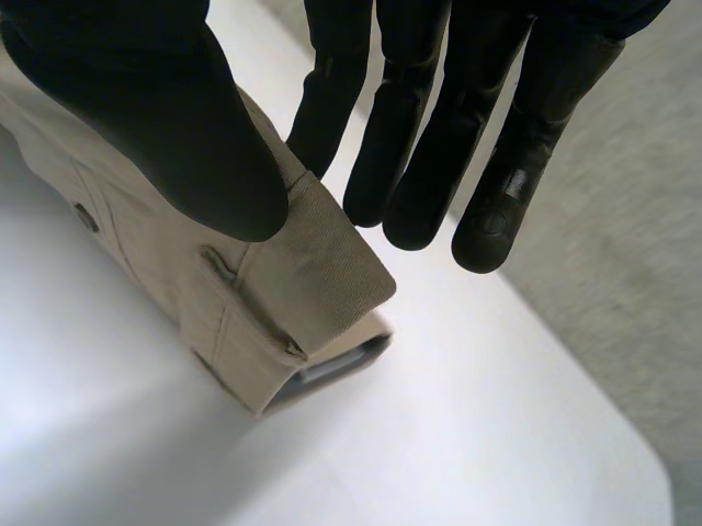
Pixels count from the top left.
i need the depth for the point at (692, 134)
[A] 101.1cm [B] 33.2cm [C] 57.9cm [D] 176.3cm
[C]
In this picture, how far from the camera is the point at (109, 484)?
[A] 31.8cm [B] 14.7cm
[A]
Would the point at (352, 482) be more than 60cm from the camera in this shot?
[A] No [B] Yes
[A]
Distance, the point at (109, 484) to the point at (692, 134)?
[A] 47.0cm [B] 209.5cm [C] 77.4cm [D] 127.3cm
[C]
